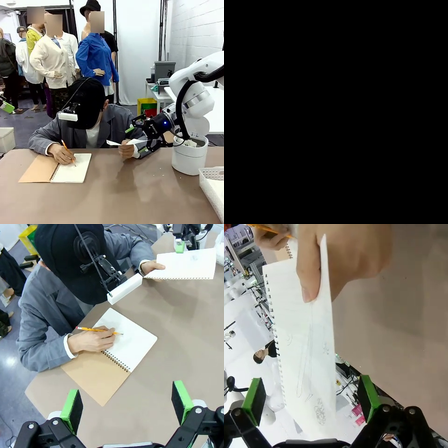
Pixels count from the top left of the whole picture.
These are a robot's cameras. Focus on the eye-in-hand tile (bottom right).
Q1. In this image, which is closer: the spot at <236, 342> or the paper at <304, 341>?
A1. paper at <304, 341>

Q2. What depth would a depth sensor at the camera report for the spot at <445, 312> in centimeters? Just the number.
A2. 17.6

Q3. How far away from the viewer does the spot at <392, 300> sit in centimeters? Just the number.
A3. 24.6

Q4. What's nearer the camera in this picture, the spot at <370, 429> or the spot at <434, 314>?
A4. spot at <370, 429>

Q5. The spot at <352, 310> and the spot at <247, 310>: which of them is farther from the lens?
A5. spot at <247, 310>

